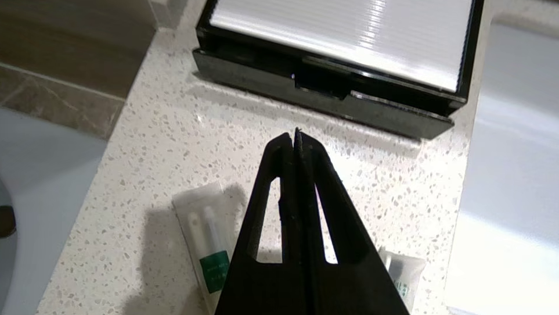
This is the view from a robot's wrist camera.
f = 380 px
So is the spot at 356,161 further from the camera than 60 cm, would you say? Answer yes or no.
No.
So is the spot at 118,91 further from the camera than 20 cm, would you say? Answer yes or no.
Yes.
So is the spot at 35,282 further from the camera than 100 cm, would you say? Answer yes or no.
No.
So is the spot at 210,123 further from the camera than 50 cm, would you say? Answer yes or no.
No.
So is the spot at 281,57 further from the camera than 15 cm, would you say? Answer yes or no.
Yes.
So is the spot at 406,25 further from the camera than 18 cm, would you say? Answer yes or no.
Yes.
